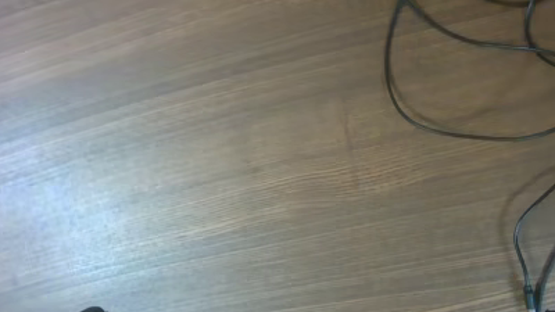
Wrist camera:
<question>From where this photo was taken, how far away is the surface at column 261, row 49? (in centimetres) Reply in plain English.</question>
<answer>46.9cm or so.</answer>
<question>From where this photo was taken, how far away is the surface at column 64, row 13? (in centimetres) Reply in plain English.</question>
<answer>About 52.2cm from the camera.</answer>
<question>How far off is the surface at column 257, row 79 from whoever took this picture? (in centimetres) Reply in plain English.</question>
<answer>It's roughly 46.7cm from the lens.</answer>
